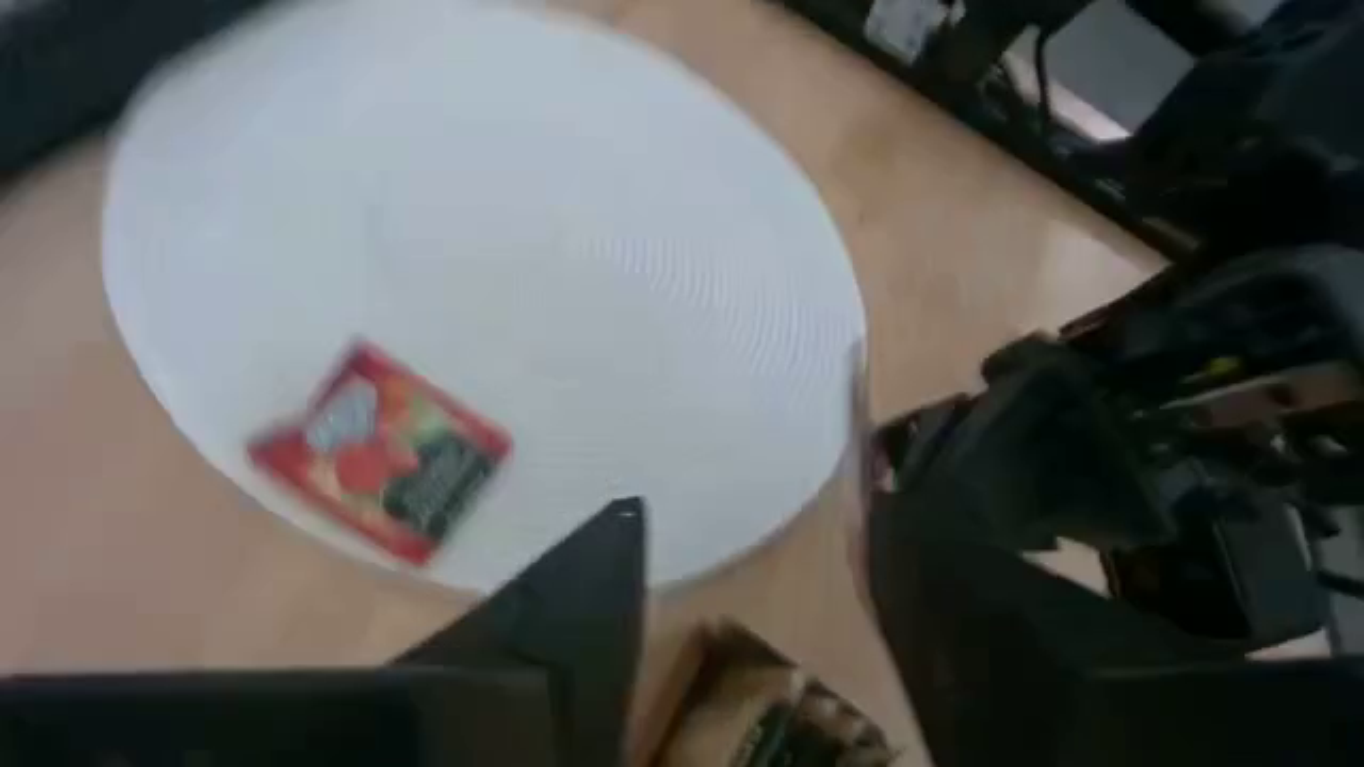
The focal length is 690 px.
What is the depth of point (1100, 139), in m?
0.611
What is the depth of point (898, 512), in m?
0.098
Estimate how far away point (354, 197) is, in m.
0.329
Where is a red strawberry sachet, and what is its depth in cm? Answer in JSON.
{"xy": [391, 454], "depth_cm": 27.6}
